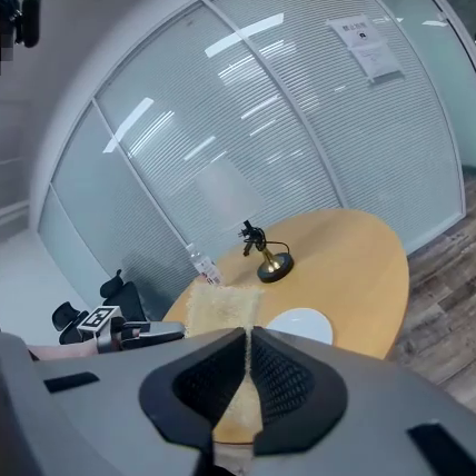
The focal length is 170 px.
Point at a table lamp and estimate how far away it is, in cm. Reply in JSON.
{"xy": [231, 196], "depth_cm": 41.6}
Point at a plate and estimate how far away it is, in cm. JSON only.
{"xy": [308, 323], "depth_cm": 31.3}
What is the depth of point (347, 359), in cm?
6.2
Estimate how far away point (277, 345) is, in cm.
8.1
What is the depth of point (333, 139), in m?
0.83
